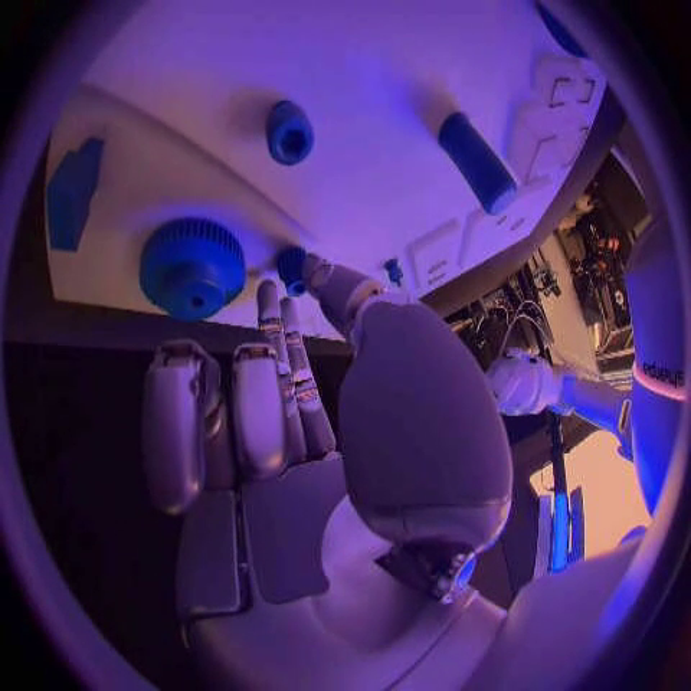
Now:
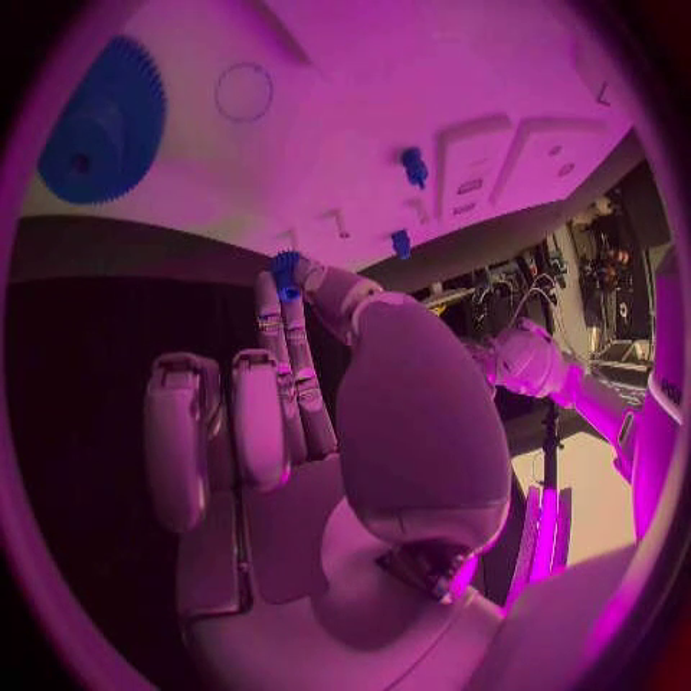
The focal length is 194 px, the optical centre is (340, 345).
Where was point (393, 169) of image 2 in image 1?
[378, 273]
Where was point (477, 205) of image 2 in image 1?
[447, 272]
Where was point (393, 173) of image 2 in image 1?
[379, 275]
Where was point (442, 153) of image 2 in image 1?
[411, 257]
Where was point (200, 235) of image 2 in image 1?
[246, 329]
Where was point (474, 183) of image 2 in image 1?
[440, 264]
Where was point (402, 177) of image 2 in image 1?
[385, 275]
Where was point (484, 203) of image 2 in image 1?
[452, 269]
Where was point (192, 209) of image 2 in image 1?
[244, 316]
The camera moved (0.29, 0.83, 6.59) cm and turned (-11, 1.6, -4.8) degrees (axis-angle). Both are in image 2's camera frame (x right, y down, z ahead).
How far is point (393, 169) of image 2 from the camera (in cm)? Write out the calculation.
Same point in image 1: (378, 273)
Lens distortion: too large to triangulate
Estimated depth ≈ 11.3 cm
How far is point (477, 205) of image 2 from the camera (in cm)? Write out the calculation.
Same point in image 1: (447, 272)
Lens distortion: too large to triangulate
Estimated depth ≈ 15.7 cm
